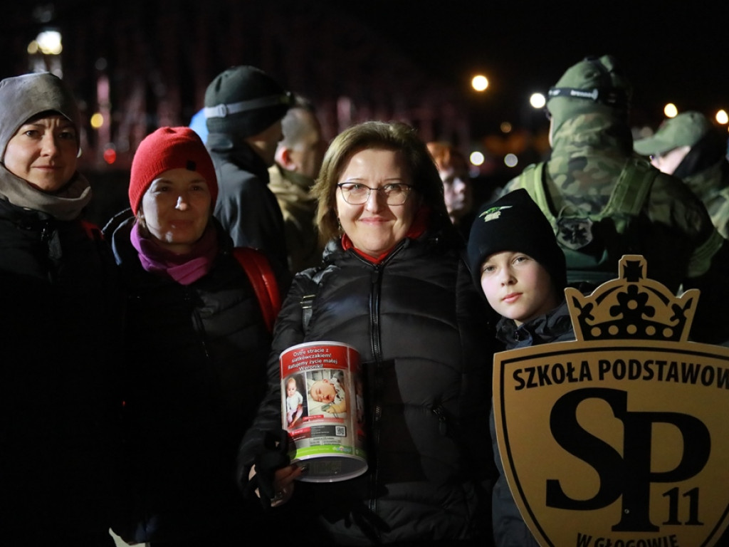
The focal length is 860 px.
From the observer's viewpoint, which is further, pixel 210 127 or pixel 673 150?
pixel 673 150

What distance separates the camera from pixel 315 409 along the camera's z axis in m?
2.33

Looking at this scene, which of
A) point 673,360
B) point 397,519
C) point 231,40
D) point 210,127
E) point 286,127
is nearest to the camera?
point 673,360

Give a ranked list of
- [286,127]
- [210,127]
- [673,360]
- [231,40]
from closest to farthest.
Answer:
[673,360] → [210,127] → [286,127] → [231,40]

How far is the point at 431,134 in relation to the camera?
180 feet

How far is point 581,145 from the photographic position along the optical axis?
12.2 ft

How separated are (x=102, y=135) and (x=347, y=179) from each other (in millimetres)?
34365

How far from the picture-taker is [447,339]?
2.58 meters

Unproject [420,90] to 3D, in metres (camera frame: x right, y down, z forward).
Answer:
(4.12, -13.46, 63.12)

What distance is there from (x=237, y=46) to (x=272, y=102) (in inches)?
2163

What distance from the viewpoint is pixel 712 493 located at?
2.06 metres

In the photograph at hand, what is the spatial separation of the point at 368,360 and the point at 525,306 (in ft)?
1.64

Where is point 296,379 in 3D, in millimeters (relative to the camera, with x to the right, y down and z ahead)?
(-189, 294, 2379)

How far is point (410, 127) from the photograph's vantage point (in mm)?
3002

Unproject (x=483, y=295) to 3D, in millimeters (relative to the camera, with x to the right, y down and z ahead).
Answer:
(365, 69, 2625)

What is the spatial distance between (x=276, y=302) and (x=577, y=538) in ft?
4.52

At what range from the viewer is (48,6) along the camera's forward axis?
4128 centimetres

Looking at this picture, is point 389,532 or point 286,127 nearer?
point 389,532

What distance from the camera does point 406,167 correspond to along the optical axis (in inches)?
113

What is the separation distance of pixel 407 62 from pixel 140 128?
1364 inches

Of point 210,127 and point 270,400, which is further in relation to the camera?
point 210,127

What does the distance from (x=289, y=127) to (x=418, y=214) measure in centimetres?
251

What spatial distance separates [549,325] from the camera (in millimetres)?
2367
